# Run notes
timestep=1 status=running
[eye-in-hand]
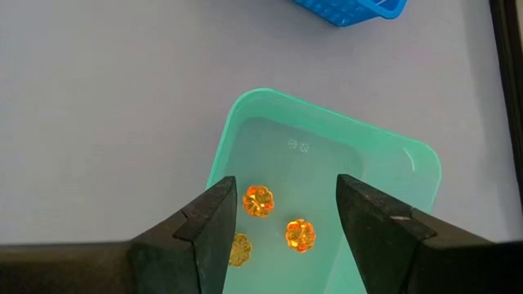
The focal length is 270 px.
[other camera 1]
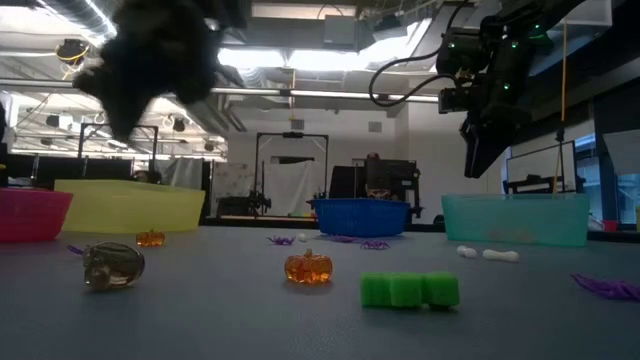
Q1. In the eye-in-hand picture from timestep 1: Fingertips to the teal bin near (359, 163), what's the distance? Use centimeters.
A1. 12.4

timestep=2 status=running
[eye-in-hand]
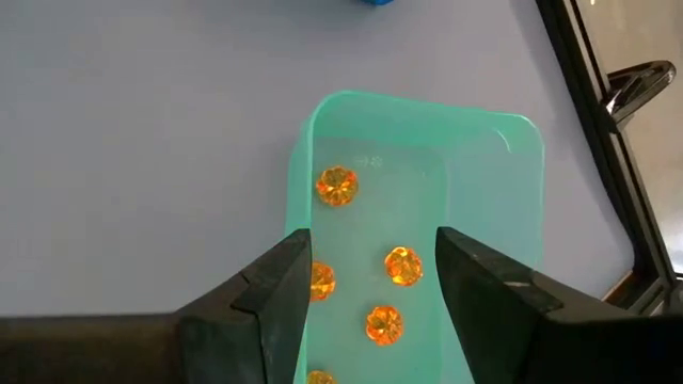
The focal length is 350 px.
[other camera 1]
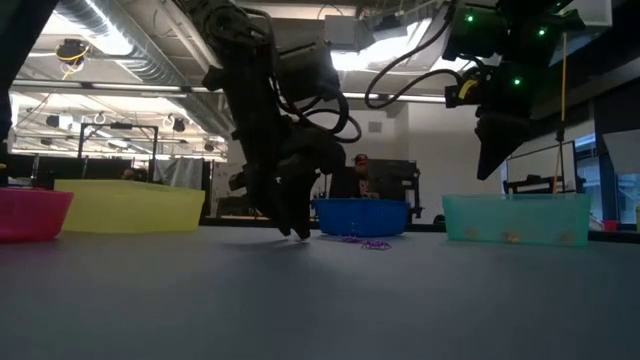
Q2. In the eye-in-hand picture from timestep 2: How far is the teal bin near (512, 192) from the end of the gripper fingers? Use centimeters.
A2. 11.5

